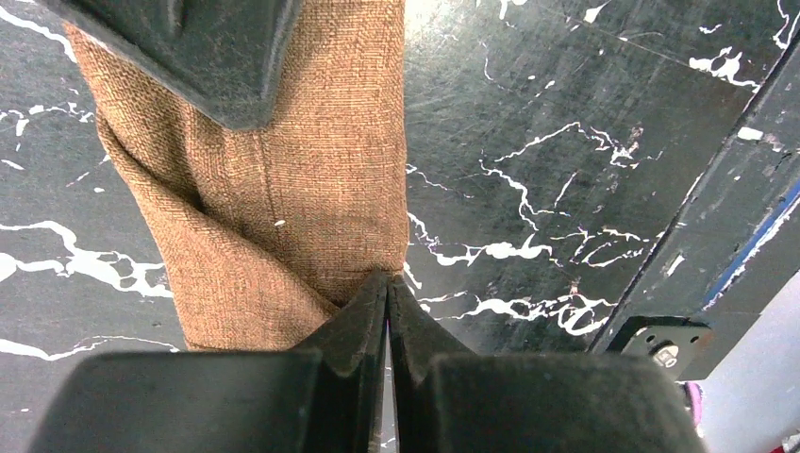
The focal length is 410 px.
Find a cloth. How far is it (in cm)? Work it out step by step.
Position in the image: (274, 202)
Edges: (132, 191), (404, 163)
Apparent size = √((404 − 132)² + (191 − 163)²) = 273 px
True size ≈ 8.0 cm
Distance = focal length × true size ÷ apparent size = 410 × 8.0 ÷ 273 = 12.0 cm
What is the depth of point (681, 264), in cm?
22.7
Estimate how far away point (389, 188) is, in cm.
13.4
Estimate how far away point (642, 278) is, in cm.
22.5
